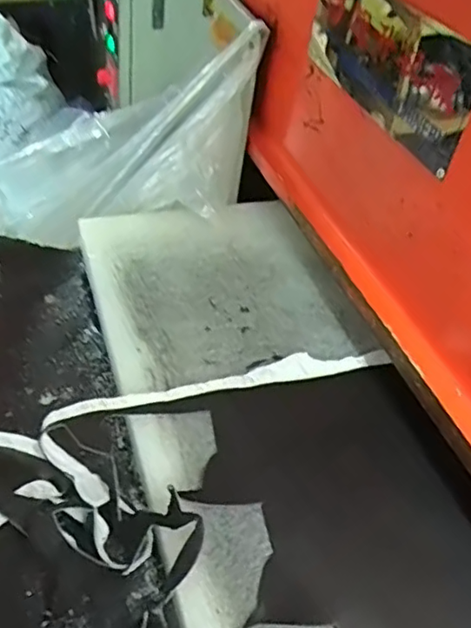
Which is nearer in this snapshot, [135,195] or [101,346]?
[101,346]

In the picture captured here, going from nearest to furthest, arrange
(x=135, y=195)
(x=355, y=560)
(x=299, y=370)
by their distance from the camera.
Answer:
(x=355, y=560), (x=299, y=370), (x=135, y=195)

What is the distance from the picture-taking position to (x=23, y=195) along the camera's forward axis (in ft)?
3.255

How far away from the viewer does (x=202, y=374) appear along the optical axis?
60.4 cm

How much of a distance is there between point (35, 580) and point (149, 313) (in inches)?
11.18

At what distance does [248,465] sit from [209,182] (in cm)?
34.9

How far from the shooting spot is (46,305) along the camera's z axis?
26.50 inches

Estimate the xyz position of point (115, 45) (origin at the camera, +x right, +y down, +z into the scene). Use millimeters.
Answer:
(-232, -517, 1170)

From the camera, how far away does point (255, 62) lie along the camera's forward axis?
0.749m

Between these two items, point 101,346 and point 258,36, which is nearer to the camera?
point 101,346

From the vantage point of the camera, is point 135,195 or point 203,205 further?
point 135,195

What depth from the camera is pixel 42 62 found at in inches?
52.37

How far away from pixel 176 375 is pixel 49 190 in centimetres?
53.7

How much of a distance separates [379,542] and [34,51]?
1.219 metres

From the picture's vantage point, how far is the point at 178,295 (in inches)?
26.33

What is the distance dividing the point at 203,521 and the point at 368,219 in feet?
1.147

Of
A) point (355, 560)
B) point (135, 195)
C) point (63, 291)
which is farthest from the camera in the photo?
point (135, 195)

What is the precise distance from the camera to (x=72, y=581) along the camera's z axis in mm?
462

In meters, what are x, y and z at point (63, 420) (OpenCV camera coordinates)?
(-0.152, 0.094, 0.526)

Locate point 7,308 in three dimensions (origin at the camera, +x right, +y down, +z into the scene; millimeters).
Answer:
(-248, -6, 652)

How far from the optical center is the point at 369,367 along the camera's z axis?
2.066 feet

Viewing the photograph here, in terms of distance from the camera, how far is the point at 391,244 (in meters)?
0.594
